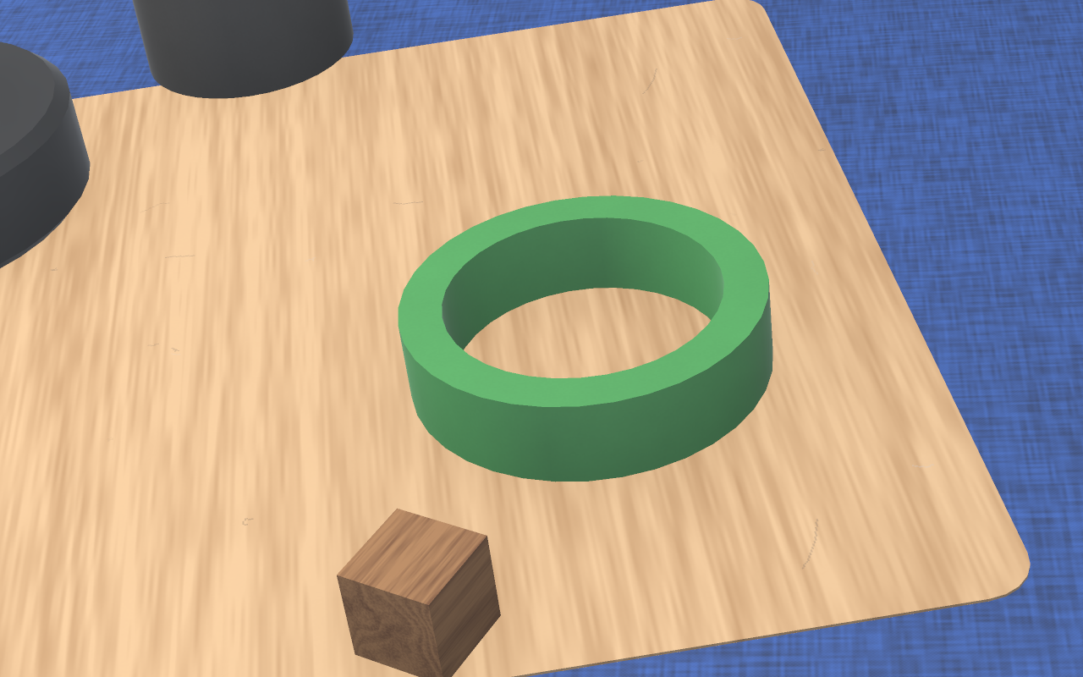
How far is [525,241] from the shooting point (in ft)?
1.821

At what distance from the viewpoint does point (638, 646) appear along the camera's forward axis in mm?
447

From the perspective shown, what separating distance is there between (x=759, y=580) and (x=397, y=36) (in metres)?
0.327

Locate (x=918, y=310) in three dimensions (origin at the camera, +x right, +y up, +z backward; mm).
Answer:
(105, 8, -543)

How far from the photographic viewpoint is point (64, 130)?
62.8 centimetres

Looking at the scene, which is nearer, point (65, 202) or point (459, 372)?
point (459, 372)

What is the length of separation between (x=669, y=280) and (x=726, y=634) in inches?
5.46

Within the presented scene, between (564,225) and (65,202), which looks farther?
(65,202)

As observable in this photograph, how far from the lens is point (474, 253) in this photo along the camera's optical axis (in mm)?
546

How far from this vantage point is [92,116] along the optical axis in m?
0.694

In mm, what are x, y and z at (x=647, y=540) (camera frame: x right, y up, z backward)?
(26, -49, -476)

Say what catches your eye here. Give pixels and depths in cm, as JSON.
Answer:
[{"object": "cube", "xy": [420, 595], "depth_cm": 43.2}]

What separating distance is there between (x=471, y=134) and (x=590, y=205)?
0.340 feet

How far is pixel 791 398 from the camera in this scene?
51.6 cm

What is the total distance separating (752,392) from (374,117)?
0.705 ft

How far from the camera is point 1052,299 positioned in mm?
540

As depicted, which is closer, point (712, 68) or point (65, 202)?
point (65, 202)

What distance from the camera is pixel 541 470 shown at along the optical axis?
1.633ft
